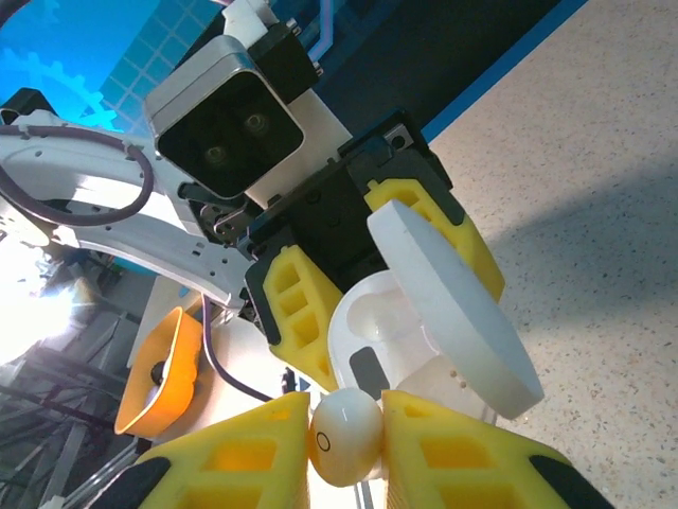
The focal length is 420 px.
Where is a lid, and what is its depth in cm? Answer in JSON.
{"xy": [467, 323], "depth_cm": 8.0}
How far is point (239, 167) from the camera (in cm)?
15.2
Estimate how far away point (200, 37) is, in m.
0.594
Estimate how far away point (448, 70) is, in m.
0.674
